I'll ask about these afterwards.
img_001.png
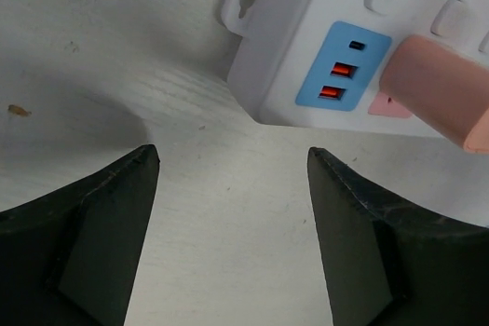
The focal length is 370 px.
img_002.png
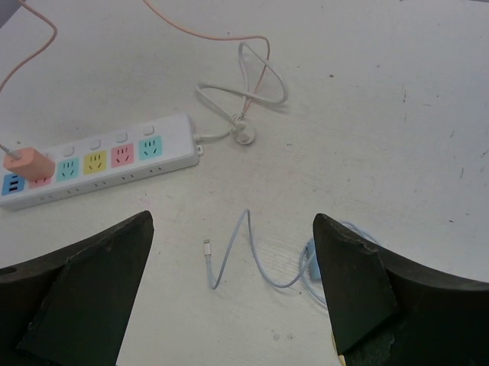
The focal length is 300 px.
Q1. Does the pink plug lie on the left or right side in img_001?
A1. Right

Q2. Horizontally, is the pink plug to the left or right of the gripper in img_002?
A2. Left

